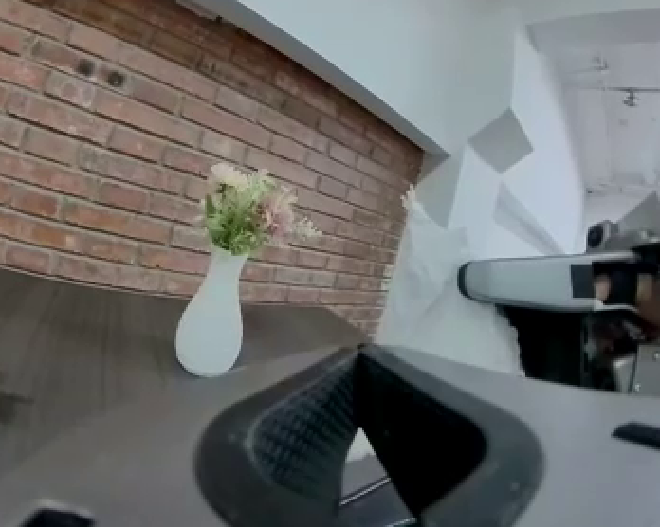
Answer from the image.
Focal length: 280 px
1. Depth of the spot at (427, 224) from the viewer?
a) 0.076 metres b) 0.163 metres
b)
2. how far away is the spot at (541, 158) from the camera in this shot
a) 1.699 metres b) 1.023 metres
a)
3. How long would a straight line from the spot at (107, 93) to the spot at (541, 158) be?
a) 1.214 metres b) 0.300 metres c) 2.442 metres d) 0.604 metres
c)
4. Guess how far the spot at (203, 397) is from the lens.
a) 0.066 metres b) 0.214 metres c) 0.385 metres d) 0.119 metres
c)
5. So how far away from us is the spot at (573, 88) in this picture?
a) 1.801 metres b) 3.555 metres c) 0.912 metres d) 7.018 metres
a)
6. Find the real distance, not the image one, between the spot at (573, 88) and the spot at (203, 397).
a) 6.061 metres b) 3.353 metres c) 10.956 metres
b)
